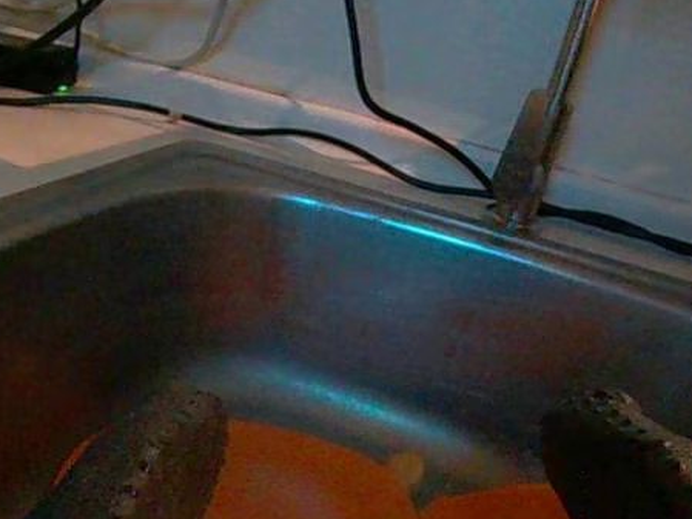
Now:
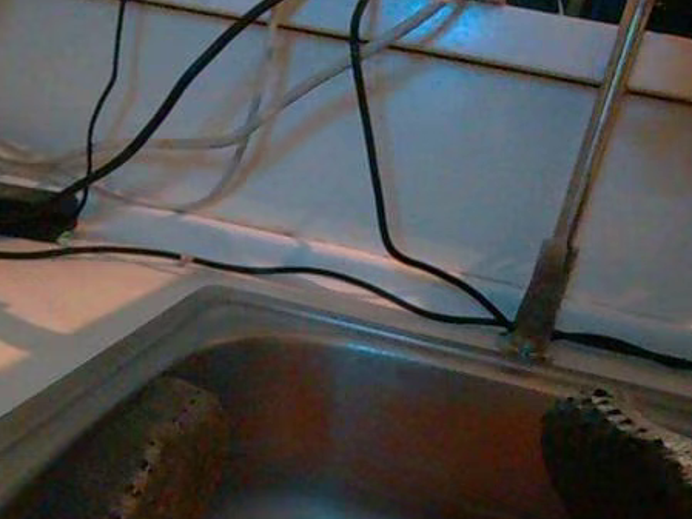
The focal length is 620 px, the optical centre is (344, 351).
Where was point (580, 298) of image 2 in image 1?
[581, 172]
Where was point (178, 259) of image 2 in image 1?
[166, 115]
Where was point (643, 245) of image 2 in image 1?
[654, 110]
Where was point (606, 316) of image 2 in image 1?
[608, 193]
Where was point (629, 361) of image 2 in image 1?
[626, 242]
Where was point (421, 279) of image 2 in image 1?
[409, 144]
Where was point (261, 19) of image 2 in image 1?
out of view
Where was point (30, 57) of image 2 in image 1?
out of view
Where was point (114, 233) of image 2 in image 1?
[110, 88]
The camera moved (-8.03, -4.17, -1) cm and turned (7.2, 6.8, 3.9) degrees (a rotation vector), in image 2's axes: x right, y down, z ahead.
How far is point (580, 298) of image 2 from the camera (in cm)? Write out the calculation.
In image 1: (581, 172)
Lens distortion: small
Corrected for the turn = (581, 172) rotated by (-7.2, -6.8, -3.9) degrees = (485, 246)
Parallax in x = 485 - 580 = -95 px
Pixels from centre = 485 - 344 = 141 px
Depth = (focal length × move right - pixels from centre × move ahead) / parallax = (620 × (-8.03) - 141 × (-1)) / (-95) = (-4978.6 - (-141)) / (-95) = -4837.6 / (-95) = 50.9 cm
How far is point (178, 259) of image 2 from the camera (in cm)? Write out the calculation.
In image 1: (166, 115)
Lens distortion: small
Corrected for the turn = (166, 115) rotated by (-7.2, -6.8, -3.9) degrees = (78, 208)
Parallax in x = 78 - 178 = -100 px
Pixels from centre = 78 - 344 = -266 px
Depth = (focal length × move right - pixels from centre × move ahead) / parallax = (620 × (-8.03) - (-266) × (-1)) / (-100) = (-4978.6 - 266) / (-100) = -5244.6 / (-100) = 52.4 cm
